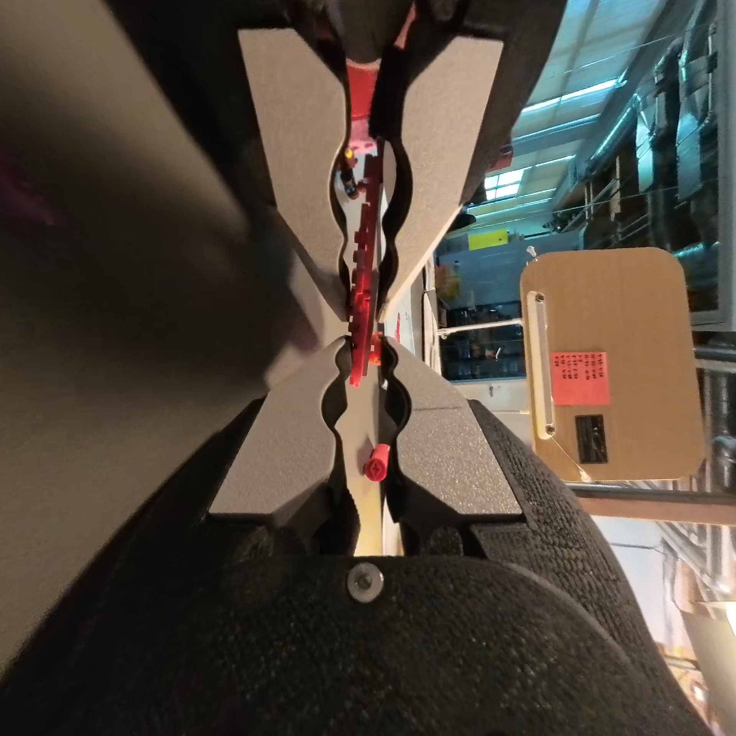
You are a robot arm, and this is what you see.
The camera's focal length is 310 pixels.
| measured distance the surface at column 513, row 118 to the surface at column 725, row 510 | 355.5cm. |
| camera-to-surface at column 654, row 289 distance | 46.1cm. |
| the surface at column 711, row 252 depth from viewpoint | 283.4cm. |
| depth at the surface at column 644, row 204 | 396.3cm. |
